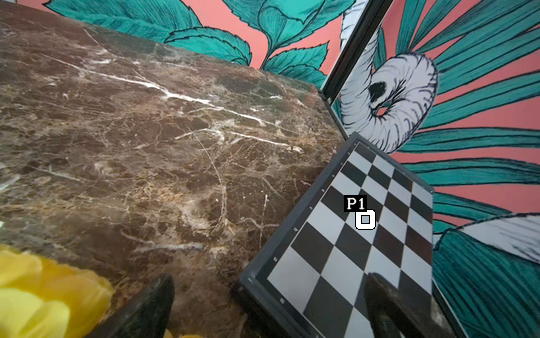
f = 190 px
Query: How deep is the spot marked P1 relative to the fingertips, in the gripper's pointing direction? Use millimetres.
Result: 80 mm
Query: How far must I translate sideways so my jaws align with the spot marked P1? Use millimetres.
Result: 91 mm right
